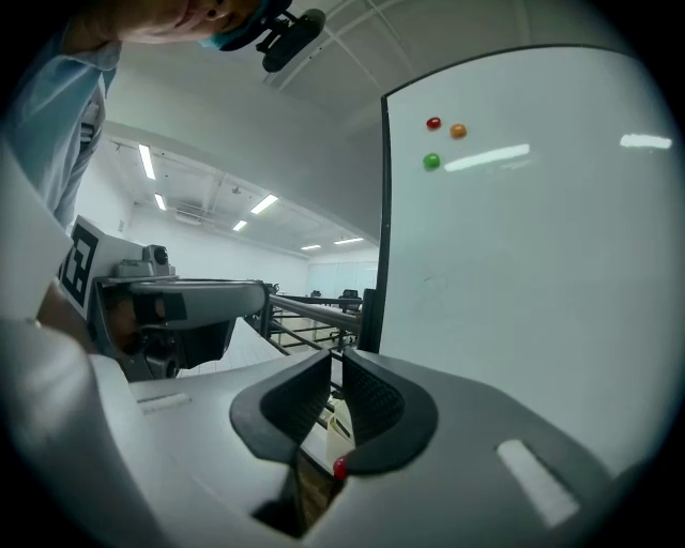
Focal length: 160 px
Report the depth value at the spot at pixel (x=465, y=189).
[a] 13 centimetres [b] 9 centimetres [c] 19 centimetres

[c] 19 centimetres

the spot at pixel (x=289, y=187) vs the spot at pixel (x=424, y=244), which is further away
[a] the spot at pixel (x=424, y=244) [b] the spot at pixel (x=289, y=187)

[b] the spot at pixel (x=289, y=187)

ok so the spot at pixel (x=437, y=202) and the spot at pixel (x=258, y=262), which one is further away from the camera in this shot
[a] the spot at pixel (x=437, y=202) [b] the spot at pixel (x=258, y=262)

[b] the spot at pixel (x=258, y=262)

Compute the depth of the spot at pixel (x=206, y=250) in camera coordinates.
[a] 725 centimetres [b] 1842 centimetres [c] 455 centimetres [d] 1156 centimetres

[c] 455 centimetres

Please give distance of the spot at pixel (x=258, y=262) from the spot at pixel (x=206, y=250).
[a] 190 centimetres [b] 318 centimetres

[a] 190 centimetres

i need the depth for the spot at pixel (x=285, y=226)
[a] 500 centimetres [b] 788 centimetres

[a] 500 centimetres

